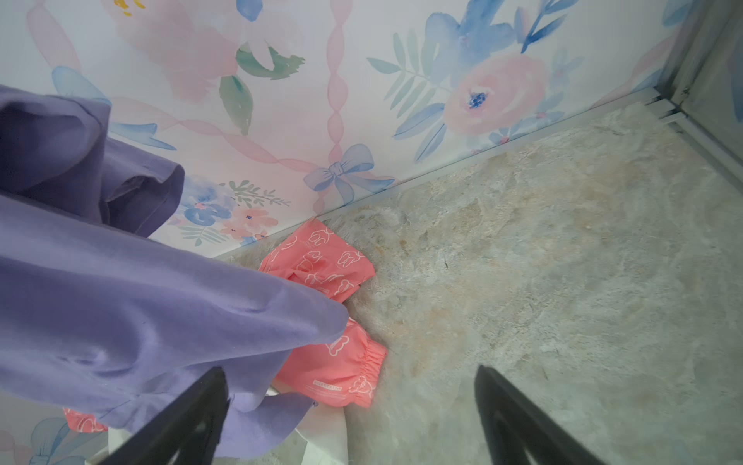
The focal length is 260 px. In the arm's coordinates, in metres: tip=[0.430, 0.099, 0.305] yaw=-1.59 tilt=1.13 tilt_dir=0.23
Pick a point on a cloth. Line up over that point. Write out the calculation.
Cloth: pixel (331, 372)
Where the gripper would land: (461, 408)
Gap right in the picture: about -0.154 m
Gap up in the picture: about 0.043 m
Picture right, in the arm's axes = (cos(yaw), sin(yaw)) = (cos(-1.59), sin(-1.59)) = (-0.019, -1.000)
Picture up, in the arm's axes = (-sin(yaw), cos(yaw)) = (1.000, -0.019)
Move = gap right * picture right + gap up * picture up = -0.154 * (-0.019, -1.000) + 0.043 * (1.000, -0.019) = (0.046, 0.153) m
New position = tip + move = (0.430, 0.099) + (0.046, 0.153) = (0.476, 0.252) m
Distance to move = sqrt(0.046^2 + 0.153^2) = 0.160 m
Lined up to begin with (within 0.02 m)? 0.160 >= 0.02, so no
